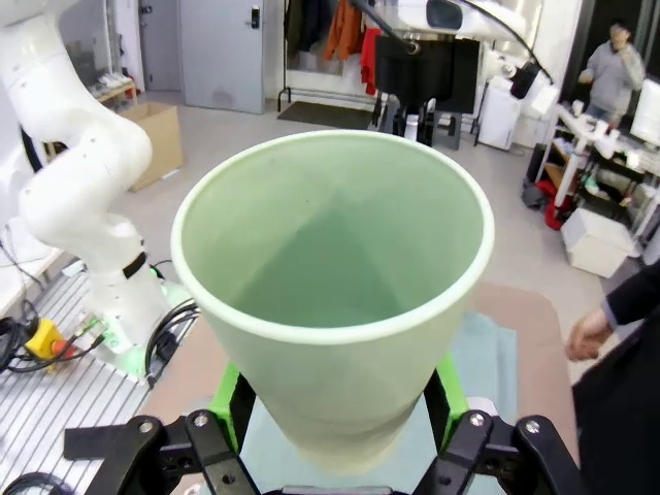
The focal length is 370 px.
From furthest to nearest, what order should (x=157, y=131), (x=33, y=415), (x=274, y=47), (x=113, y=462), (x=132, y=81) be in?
(x=274, y=47)
(x=132, y=81)
(x=157, y=131)
(x=33, y=415)
(x=113, y=462)

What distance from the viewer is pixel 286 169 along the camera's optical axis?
0.114 metres

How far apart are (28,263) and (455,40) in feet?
3.209

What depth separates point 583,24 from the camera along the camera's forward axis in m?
2.503

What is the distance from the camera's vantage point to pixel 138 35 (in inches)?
143.01

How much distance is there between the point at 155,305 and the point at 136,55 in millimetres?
4652

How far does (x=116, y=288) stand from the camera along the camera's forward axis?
552mm

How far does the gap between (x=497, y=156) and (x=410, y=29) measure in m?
3.459

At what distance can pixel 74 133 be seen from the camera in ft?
1.431

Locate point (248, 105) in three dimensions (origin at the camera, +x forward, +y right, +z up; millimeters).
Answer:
(3585, -903, 1566)

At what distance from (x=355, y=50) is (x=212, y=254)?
378.0 centimetres

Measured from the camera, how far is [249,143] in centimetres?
303.9

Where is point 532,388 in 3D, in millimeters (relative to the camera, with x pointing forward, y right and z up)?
(475, 290, -192)

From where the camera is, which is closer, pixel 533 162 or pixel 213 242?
pixel 213 242

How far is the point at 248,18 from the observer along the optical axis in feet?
9.618

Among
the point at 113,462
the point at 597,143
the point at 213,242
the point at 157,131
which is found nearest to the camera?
the point at 113,462

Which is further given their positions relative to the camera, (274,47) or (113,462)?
(274,47)

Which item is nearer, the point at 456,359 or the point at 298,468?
the point at 298,468

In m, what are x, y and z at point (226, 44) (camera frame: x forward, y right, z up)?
(3.168, -1.072, 2.089)

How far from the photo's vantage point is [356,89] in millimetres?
3689

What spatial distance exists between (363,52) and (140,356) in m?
3.470

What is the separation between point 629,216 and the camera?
221.8 centimetres

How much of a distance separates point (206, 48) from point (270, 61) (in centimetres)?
68.0
